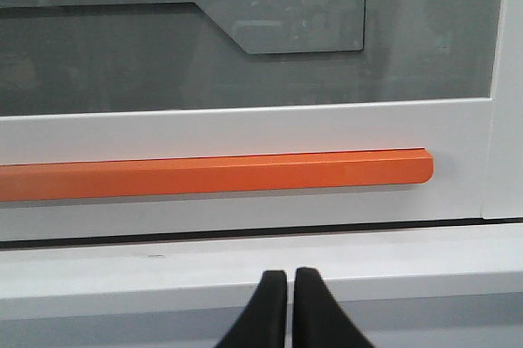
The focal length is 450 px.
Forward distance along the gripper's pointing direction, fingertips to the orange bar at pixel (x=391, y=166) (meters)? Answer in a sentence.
Looking down the gripper's axis, the fingertips are behind the orange bar at pixel (x=391, y=166) by 0.231 meters.
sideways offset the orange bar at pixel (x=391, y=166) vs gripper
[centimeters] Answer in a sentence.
The side offset from the fingertips to the orange bar at pixel (x=391, y=166) works out to 7.9 centimeters to the right.
